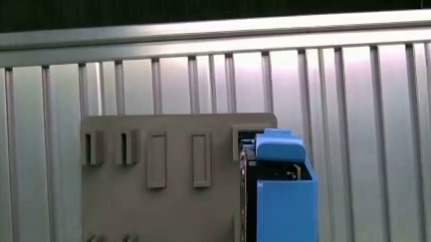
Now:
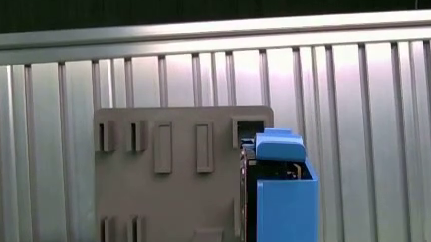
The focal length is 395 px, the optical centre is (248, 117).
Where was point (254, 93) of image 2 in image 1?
[256, 99]
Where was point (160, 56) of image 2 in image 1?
[154, 59]
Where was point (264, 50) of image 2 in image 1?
[267, 52]
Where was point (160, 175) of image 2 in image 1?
[153, 190]
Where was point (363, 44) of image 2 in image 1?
[375, 46]
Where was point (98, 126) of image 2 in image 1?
[84, 137]
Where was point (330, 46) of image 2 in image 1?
[340, 48]
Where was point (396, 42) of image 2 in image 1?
[411, 43]
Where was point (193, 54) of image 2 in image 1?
[190, 57]
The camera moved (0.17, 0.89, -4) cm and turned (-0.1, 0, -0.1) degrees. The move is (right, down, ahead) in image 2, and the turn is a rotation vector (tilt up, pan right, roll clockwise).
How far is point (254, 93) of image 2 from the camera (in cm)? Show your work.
Same point in image 1: (256, 99)
Lens distortion: small
Without the rotation = (256, 99) rotated by (0.1, 0, 0.1) degrees = (256, 98)
Disparity in y = 98 − 93 = 5 px, too small to triangulate
Depth ≈ 46.6 cm
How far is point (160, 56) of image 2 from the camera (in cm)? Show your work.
Same point in image 1: (154, 59)
Lens distortion: small
Without the rotation = (154, 59) rotated by (0.1, 0, 0.1) degrees = (154, 58)
Disparity in x = 154 − 160 = -6 px, too small to triangulate
Depth ≈ 46.5 cm
